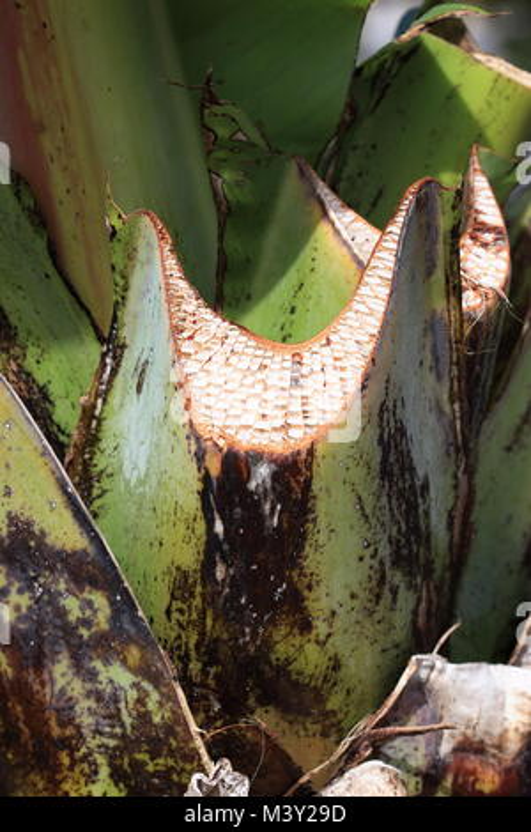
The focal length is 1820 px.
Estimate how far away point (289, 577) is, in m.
0.92
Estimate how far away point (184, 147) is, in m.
1.07
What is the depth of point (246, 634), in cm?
92.5
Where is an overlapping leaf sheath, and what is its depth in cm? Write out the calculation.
Location: (287, 484)
Opposite edges: (282, 739), (415, 186)
Apparent size = sqrt((415 - 282)**2 + (739 - 186)**2) = 569 px
Real size ~ 29.0 cm
Distance = focal length * real size / apparent size = 1820 * 29.0 / 569 = 92.8 cm
